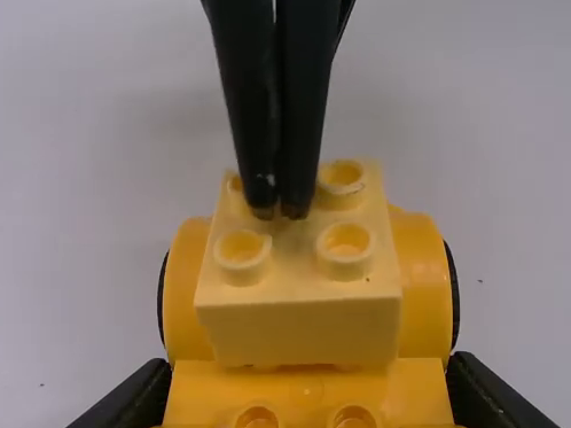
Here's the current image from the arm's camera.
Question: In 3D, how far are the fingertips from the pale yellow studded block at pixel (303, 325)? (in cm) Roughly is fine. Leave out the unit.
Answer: 3

